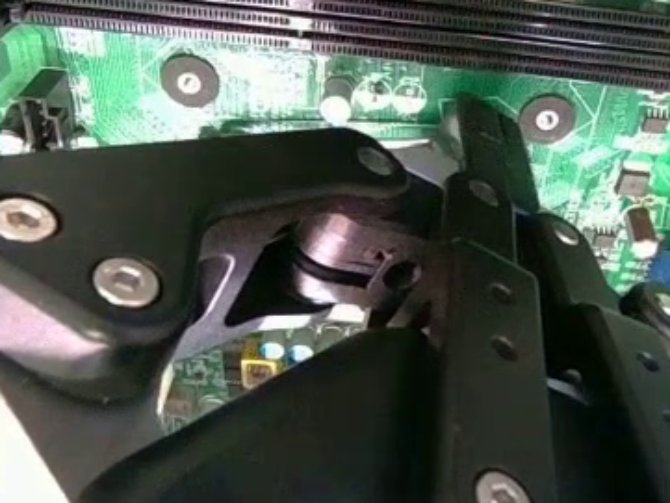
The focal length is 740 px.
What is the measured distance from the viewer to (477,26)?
134 millimetres

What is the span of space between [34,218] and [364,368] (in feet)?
0.124

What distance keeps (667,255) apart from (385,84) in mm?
76

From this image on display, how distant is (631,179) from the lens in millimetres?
157

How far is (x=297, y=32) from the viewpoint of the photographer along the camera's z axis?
13.8 centimetres

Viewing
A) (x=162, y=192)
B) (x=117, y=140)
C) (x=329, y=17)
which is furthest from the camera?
(x=117, y=140)

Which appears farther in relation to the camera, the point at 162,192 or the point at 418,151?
the point at 418,151

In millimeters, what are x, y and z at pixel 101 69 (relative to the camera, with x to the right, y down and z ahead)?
(-48, -38, 154)

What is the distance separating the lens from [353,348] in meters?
0.087

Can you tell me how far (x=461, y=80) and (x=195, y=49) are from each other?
0.178ft

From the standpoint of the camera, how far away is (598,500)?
0.077 m

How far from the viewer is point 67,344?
0.230ft

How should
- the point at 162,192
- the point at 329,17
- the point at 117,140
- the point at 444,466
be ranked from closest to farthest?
the point at 444,466 → the point at 162,192 → the point at 329,17 → the point at 117,140

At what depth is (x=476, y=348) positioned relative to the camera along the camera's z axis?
3.20 inches

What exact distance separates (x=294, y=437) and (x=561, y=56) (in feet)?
0.313

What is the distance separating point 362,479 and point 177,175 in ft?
0.138

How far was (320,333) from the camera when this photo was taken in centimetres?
19.3

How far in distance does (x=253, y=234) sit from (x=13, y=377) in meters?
0.034

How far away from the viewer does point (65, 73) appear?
155 mm

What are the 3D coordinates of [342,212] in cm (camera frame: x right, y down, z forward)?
(0.1, -0.6, 10.7)

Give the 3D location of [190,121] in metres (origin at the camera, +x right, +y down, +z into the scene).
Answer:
(-0.031, -0.028, 0.161)

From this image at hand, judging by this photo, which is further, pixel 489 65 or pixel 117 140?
pixel 117 140

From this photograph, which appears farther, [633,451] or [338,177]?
[338,177]
